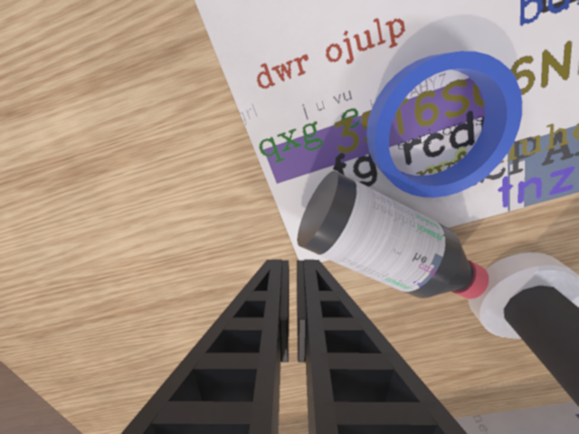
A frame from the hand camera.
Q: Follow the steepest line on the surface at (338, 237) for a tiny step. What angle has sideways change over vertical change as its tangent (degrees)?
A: 89
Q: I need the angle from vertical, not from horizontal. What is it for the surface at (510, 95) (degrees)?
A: 90
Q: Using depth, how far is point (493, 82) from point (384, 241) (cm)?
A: 12.1
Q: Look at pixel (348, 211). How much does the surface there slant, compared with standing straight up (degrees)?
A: 55
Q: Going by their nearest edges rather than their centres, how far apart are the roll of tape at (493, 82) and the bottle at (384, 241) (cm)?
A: 0.9
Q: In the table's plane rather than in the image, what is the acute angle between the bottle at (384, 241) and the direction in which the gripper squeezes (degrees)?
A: 27
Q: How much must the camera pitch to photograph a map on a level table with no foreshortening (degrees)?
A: 27
